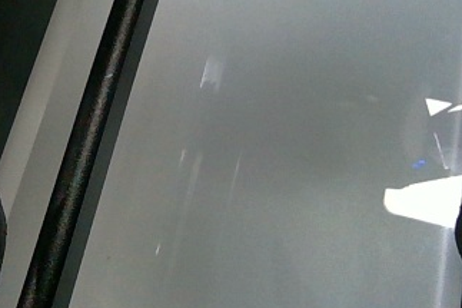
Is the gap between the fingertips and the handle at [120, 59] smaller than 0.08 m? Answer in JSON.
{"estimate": true}
